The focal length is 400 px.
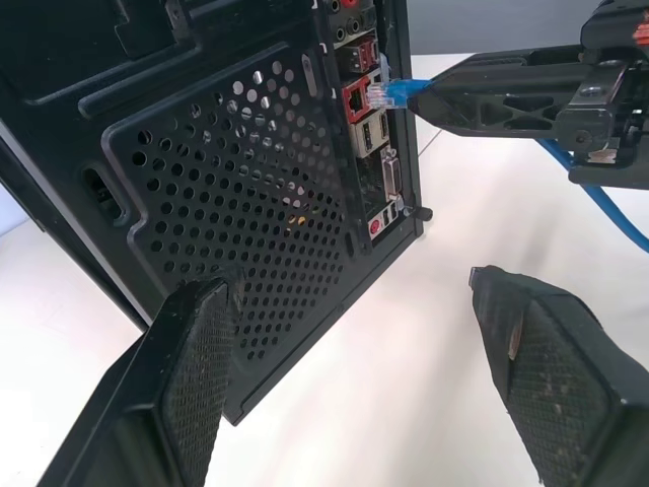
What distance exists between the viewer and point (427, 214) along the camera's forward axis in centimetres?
28.9

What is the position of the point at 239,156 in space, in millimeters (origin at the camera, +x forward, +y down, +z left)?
(166, -37, 35)

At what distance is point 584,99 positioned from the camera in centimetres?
11.3

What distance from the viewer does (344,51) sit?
0.195m

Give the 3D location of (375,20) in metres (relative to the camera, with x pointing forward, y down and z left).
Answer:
(0.202, -0.116, -0.026)

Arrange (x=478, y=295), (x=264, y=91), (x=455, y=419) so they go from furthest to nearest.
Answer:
(x=455, y=419), (x=264, y=91), (x=478, y=295)

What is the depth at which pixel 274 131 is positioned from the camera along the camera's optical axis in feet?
0.574

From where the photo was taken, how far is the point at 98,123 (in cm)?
12.4

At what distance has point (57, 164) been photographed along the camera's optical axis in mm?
119

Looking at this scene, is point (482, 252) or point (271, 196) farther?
point (482, 252)

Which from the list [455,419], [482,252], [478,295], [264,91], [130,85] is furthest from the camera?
[482,252]

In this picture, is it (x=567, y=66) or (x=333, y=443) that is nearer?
(x=567, y=66)

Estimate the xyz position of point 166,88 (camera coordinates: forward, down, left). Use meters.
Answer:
(0.136, -0.054, 0.054)

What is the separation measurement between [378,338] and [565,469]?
0.185 metres

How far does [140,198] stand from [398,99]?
12.8 centimetres

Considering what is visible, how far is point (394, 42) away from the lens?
8.55 inches

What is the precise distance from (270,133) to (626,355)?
148mm

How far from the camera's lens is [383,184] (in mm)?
256

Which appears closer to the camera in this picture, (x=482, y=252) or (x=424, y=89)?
(x=424, y=89)

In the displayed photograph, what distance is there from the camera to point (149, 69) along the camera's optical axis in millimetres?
130

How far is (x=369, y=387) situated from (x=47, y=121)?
0.192 m

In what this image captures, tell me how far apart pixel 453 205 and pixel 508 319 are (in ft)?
0.854

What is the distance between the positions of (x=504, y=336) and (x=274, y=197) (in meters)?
0.129
